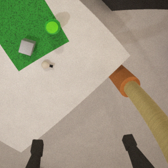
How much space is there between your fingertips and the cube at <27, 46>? 35.1 cm in a straight line.
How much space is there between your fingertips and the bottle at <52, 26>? 28.9 cm in a straight line.
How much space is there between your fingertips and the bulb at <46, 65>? 35.4 cm in a straight line.
